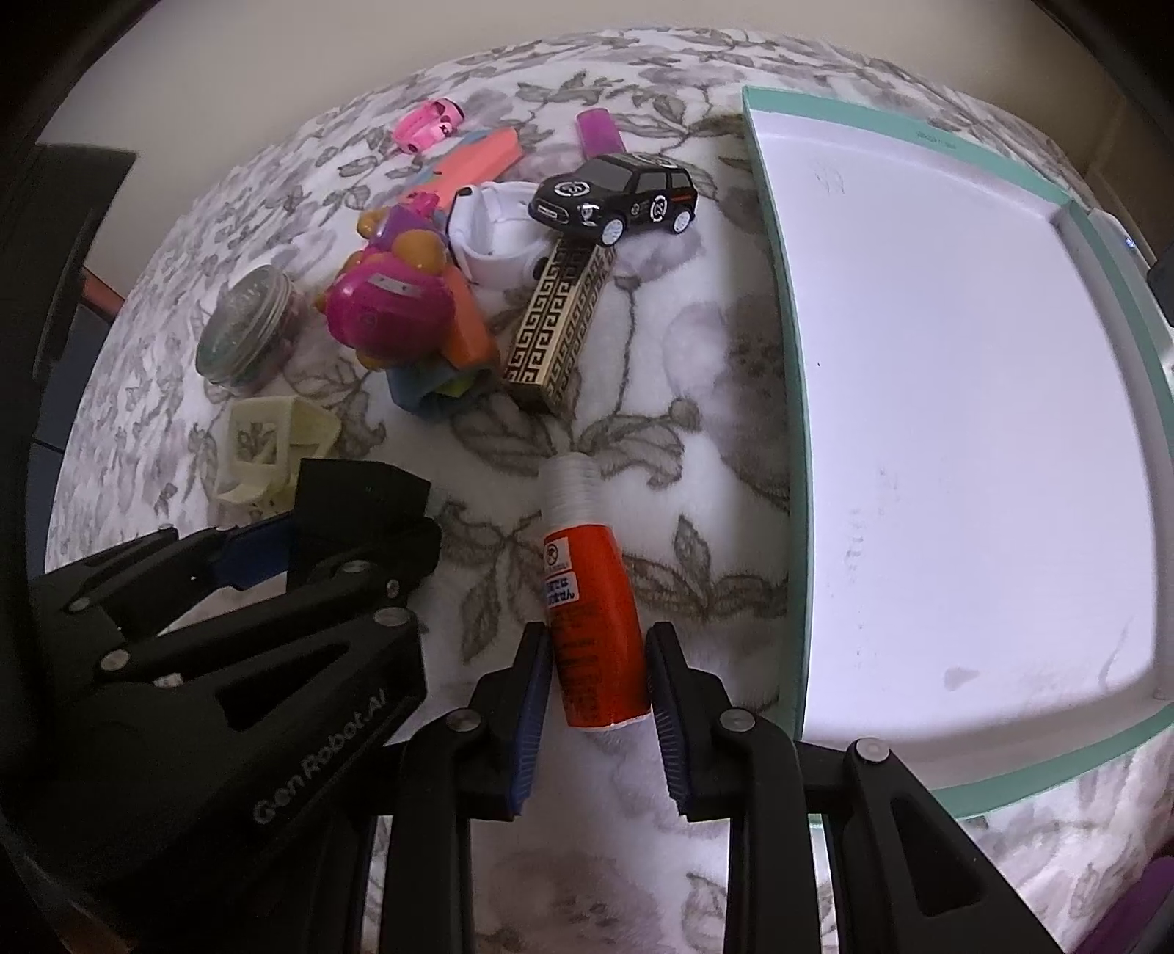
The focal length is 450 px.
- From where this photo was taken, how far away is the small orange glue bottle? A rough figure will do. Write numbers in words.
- four inches
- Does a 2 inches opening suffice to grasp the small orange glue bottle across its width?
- yes
